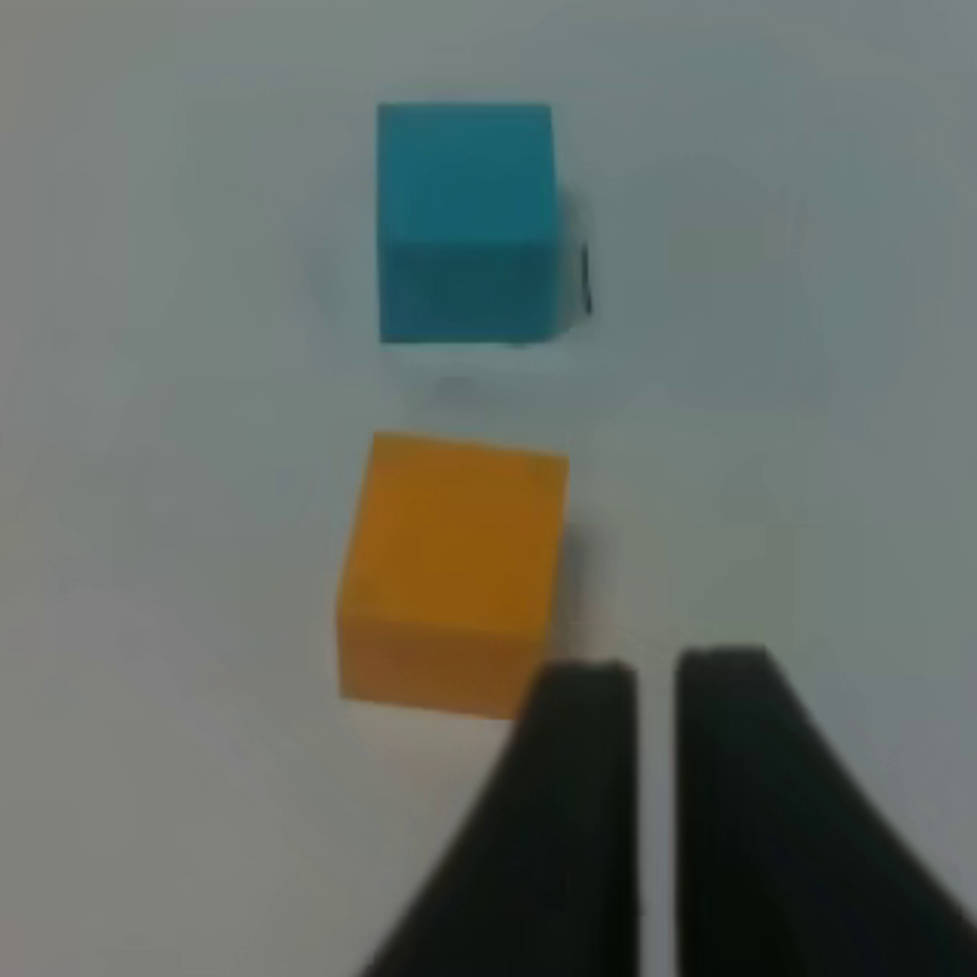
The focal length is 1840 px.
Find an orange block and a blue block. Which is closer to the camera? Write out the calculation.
Orange block: at (451, 571), depth ≈ 35.5 cm
Blue block: at (470, 222), depth ≈ 40.7 cm
Depths: 35.5 < 40.7
Answer: orange block
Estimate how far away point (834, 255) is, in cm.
45.8
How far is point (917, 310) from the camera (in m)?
0.449
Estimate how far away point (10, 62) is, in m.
0.479
